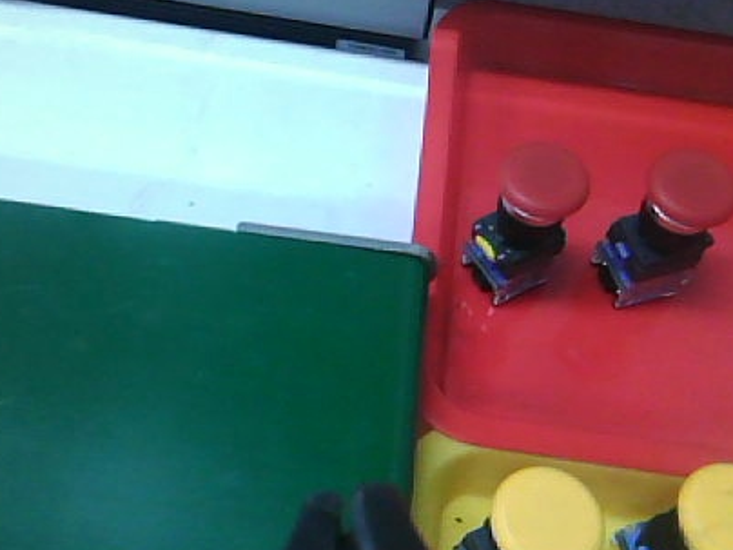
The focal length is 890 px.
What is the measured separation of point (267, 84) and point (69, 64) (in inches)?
4.14

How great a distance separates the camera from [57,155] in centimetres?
44.8

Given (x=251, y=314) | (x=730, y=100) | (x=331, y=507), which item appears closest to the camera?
(x=331, y=507)

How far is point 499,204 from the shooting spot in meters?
0.381

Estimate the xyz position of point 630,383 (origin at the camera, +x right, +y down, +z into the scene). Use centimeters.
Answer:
(11.9, 4.9, 40.7)

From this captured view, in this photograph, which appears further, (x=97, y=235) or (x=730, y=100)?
(x=730, y=100)

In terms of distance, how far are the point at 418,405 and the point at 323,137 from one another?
19.2cm

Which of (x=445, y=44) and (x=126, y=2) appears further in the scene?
(x=126, y=2)

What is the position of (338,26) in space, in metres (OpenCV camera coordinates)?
(-0.016, -0.137, 0.503)

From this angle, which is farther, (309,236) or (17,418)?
(309,236)

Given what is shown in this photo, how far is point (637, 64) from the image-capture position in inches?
19.20

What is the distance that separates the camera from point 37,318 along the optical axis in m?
0.322

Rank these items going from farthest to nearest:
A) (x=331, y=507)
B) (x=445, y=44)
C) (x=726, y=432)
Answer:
(x=445, y=44)
(x=726, y=432)
(x=331, y=507)

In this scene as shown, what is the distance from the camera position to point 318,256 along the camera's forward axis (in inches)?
13.67

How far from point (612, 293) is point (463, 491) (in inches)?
5.07

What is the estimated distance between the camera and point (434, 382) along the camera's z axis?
14.55 inches

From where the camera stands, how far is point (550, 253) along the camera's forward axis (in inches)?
15.82

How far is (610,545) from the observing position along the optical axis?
36.7cm

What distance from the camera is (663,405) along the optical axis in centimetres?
40.2

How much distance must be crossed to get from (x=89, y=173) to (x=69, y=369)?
158mm

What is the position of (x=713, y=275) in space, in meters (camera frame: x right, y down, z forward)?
(0.170, 0.000, 0.445)

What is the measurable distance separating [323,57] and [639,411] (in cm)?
25.2

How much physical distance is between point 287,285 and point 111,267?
6.7 centimetres
